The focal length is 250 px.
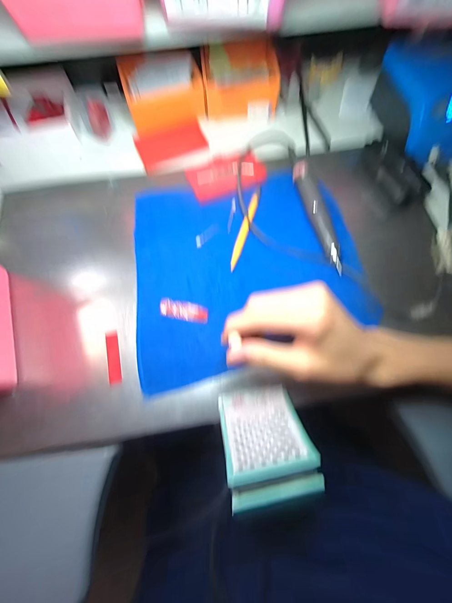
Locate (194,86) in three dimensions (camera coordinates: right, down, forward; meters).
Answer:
(-0.051, -0.352, 0.417)

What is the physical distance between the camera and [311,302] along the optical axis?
7.83 inches

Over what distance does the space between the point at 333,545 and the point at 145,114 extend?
25.10 inches

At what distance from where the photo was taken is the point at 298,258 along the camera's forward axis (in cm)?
33.4

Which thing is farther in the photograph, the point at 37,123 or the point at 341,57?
the point at 341,57

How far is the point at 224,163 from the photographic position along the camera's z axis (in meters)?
0.387

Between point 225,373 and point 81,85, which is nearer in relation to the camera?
point 225,373

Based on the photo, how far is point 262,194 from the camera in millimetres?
369

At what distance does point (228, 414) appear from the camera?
0.858 feet

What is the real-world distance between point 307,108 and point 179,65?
221 millimetres

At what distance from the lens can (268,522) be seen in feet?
1.006

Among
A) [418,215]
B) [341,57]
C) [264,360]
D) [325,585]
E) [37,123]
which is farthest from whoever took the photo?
[341,57]

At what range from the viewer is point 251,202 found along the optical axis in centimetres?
35.3

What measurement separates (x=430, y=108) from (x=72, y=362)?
635 millimetres

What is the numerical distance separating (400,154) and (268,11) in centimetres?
25.4

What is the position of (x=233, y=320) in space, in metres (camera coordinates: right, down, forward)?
(0.006, 0.017, 0.220)

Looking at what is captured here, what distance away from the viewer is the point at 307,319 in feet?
0.634

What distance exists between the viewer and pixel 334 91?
0.452 m

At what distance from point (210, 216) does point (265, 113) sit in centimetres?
22.6

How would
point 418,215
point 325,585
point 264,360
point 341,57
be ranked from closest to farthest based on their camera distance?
1. point 264,360
2. point 325,585
3. point 418,215
4. point 341,57

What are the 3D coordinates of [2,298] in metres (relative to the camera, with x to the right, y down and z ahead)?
(-0.262, -0.004, 0.299)

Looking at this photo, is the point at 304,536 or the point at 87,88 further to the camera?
the point at 87,88

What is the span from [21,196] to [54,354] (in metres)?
0.272
